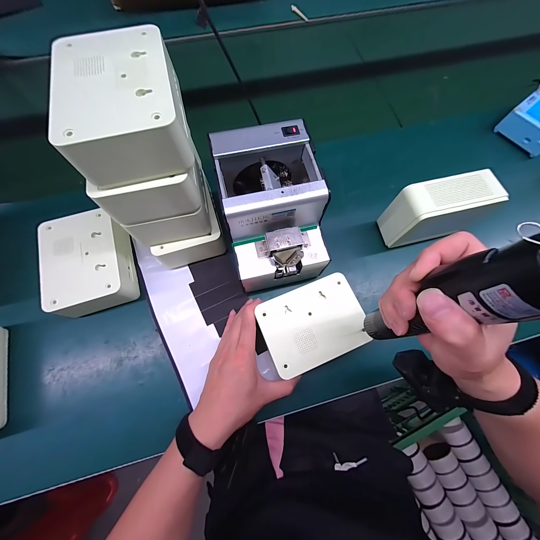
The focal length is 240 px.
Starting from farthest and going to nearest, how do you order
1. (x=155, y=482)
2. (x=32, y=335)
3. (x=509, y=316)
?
(x=32, y=335)
(x=155, y=482)
(x=509, y=316)

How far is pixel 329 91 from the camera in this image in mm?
546

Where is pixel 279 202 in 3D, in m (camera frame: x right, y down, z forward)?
(0.011, -0.076, 0.269)

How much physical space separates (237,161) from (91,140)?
15.5 cm

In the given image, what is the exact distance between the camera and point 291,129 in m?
0.299

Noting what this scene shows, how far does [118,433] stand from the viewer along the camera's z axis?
0.316 metres

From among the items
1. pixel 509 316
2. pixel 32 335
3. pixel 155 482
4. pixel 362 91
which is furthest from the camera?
pixel 362 91

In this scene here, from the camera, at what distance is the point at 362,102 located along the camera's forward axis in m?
0.531

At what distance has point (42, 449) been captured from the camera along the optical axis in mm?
313

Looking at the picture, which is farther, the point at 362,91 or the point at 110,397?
the point at 362,91

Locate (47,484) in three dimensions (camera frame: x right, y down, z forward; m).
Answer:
(-0.279, 0.269, 0.299)

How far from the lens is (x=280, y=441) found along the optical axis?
1.241 ft

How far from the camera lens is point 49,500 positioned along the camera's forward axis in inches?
27.47

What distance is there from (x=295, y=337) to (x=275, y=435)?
0.192 metres

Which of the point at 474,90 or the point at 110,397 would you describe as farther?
the point at 474,90

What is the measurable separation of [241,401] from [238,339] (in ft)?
0.233

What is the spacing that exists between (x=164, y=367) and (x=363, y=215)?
41.6 cm

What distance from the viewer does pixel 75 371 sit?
1.120ft

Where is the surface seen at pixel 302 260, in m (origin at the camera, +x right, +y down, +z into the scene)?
(0.044, -0.014, 0.318)

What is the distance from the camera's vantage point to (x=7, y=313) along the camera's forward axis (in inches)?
14.32

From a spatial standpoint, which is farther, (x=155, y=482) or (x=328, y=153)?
(x=328, y=153)

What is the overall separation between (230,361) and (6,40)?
916mm

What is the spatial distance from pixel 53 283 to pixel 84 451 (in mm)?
224
